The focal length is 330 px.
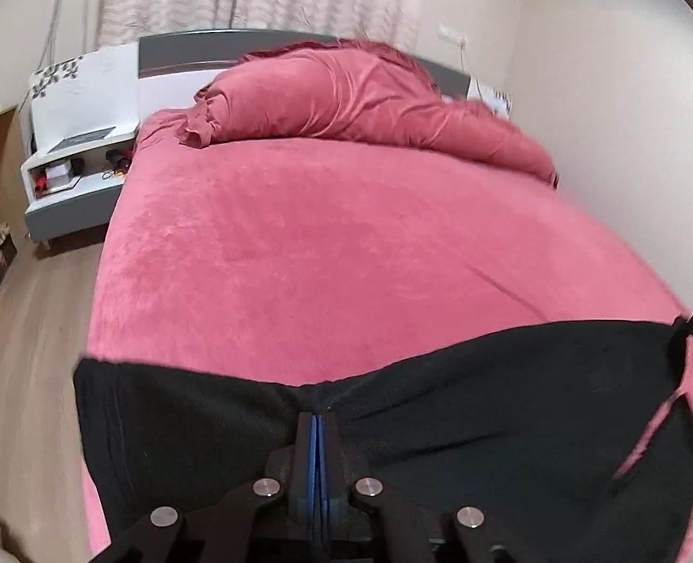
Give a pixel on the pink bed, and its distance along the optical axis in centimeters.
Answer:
(324,237), 44.6 centimeters

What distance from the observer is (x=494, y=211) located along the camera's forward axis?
717 millimetres

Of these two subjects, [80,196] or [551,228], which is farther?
[80,196]

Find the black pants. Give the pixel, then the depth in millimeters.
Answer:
(484,419), 233 millimeters

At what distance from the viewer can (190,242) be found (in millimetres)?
399

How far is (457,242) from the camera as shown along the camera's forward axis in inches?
20.60

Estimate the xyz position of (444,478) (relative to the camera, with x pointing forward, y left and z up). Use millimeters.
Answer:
(190, -72, -133)

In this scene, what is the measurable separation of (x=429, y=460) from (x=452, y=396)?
0.196ft

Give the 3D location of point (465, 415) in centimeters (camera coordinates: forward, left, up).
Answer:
(23.2, -9.7, -10.3)

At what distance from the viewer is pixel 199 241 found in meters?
0.401

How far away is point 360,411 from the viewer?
0.710ft

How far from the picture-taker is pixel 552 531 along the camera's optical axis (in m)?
0.157

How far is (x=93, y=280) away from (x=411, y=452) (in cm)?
123.8

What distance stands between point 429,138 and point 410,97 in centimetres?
17.3

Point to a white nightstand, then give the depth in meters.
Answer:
(73, 135), 1.058 meters

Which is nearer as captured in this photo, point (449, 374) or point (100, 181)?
point (449, 374)

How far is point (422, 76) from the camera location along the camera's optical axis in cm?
162.7

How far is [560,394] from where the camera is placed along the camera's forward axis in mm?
270

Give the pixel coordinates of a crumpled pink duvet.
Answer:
(356, 93)

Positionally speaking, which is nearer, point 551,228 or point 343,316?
point 343,316

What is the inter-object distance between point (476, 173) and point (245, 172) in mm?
748
